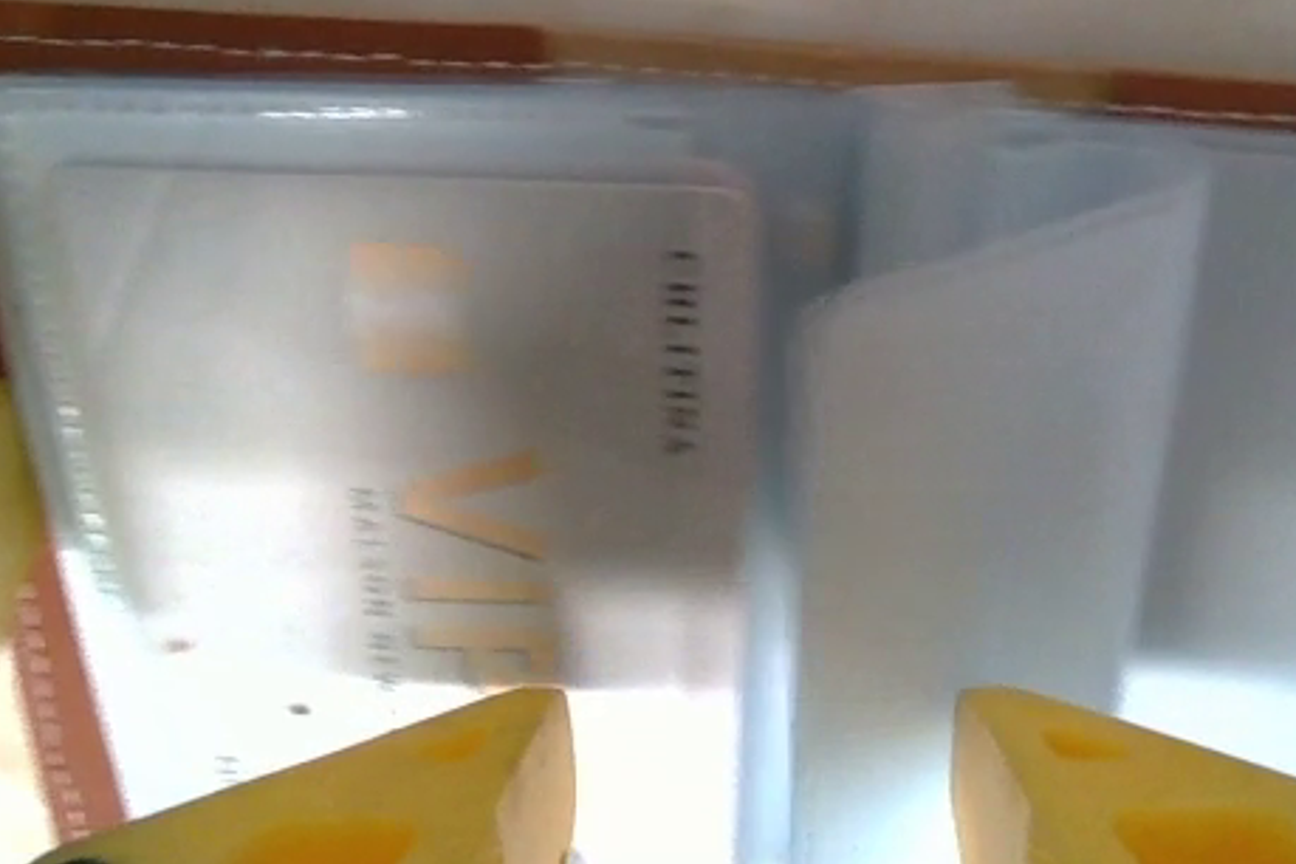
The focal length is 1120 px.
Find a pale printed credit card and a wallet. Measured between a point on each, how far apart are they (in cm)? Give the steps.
Pale printed credit card: at (408, 450), depth ≈ 9.2 cm
Wallet: at (766, 396), depth ≈ 9.0 cm
Difference in the image plane ≈ 3.0 cm
Depth difference = 9.2 - 9.0 = 0.2 cm
Total distance = √(difference in the image plane² + depth difference²) = √(3.0² + 0.2²) = 3.0 cm
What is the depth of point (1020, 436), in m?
0.09
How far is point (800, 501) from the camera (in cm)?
9.0
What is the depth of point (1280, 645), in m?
0.10
